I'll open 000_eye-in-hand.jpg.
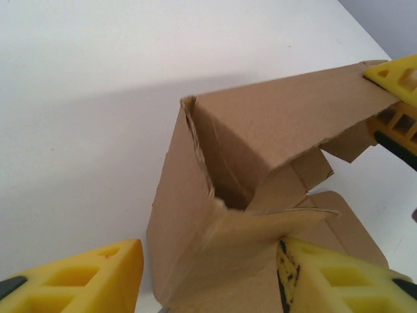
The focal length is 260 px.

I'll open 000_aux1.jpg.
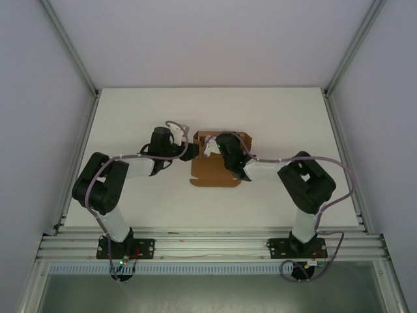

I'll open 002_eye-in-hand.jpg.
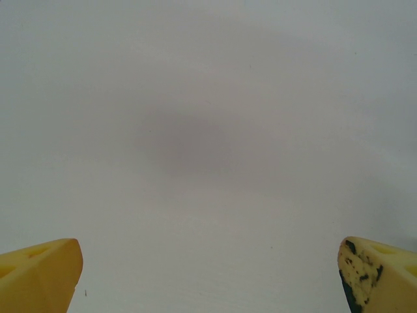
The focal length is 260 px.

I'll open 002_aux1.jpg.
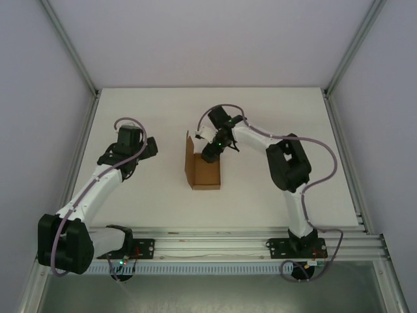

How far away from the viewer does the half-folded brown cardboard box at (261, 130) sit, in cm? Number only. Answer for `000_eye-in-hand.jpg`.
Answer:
7.5
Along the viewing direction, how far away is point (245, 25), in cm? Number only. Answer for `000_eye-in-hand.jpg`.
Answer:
34.4
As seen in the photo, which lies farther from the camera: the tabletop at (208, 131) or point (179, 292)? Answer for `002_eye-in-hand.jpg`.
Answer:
tabletop at (208, 131)
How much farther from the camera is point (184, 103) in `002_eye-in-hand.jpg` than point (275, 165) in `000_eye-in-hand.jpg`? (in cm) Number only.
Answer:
19.6
